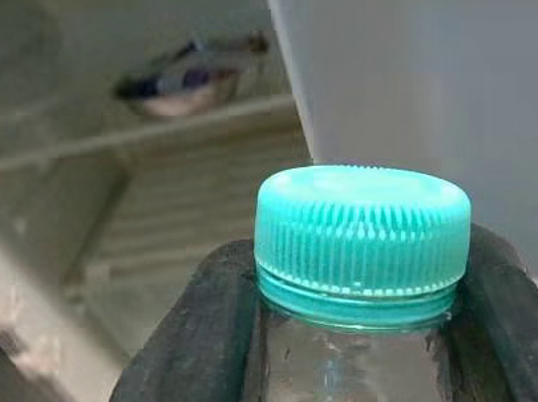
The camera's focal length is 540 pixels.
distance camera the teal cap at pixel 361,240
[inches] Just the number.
2.6

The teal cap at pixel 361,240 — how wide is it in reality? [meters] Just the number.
0.029

